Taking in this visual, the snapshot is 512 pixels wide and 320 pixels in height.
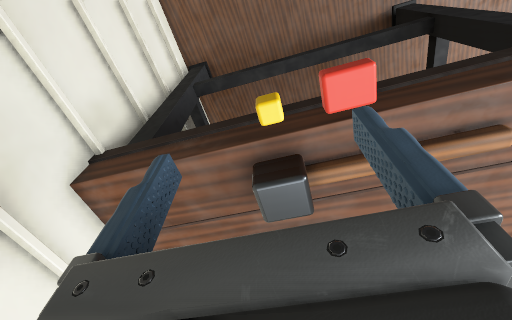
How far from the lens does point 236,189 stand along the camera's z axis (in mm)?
407

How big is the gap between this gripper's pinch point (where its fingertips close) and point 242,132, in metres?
0.239

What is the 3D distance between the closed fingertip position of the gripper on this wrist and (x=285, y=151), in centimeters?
21.5

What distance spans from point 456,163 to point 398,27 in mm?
553

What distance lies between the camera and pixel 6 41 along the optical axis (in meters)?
0.360

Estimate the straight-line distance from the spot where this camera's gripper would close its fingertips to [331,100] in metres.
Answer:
0.177

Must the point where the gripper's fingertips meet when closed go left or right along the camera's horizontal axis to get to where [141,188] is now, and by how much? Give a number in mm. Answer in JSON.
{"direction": "left", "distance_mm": 61}

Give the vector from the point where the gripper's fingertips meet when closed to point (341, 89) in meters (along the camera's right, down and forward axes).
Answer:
(0.096, -0.072, 0.134)

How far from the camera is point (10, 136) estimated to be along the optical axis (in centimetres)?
33.8

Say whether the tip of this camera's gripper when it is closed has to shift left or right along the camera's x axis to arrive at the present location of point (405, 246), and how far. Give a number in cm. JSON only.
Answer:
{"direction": "right", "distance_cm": 3.1}

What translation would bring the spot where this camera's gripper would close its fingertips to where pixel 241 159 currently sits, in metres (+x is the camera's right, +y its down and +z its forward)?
(-0.024, 0.008, 0.220)

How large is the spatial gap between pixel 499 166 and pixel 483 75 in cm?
14.1

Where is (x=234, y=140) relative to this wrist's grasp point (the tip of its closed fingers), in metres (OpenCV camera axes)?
(-0.034, -0.020, 0.221)

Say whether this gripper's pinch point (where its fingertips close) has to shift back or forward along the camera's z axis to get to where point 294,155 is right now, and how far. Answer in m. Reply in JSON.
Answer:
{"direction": "forward", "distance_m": 0.205}

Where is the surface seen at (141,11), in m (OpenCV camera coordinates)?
(-0.352, -0.457, 0.775)

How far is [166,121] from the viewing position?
1.993 feet

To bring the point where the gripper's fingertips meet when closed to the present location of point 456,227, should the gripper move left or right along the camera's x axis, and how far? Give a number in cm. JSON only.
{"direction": "right", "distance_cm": 4.2}

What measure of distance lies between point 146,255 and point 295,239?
0.044 m

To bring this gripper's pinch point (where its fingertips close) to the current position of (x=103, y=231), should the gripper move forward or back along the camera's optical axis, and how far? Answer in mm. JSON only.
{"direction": "back", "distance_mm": 44}

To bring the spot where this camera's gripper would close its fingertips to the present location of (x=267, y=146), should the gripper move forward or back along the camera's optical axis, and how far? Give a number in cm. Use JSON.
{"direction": "forward", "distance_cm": 20.7}
